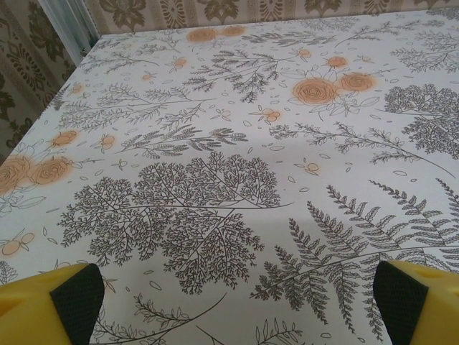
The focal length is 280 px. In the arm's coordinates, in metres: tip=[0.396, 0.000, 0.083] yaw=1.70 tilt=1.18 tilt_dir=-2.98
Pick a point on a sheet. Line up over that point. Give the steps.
Sheet: pixel (238, 170)
Spot straight below the gripper: (249, 326)
Gap right in the picture: about -0.003 m
Gap up in the picture: about 0.106 m
Picture right, in the arm's axes = (cos(yaw), sin(yaw)) = (cos(1.70), sin(1.70)) = (-0.129, 0.992)
Picture up, in the arm's axes = (-sin(yaw), cos(yaw)) = (-0.992, -0.129)
Move = gap right * picture right + gap up * picture up = -0.003 * (-0.129, 0.992) + 0.106 * (-0.992, -0.129) = (-0.105, -0.017) m
Target = tip + move = (0.396, 0.000) + (-0.105, -0.017) = (0.291, -0.017) m
Distance to move = sqrt((-0.105)^2 + (-0.017)^2) = 0.106 m
Lined up before the move (within 0.02 m)? 0.106 >= 0.02, so no
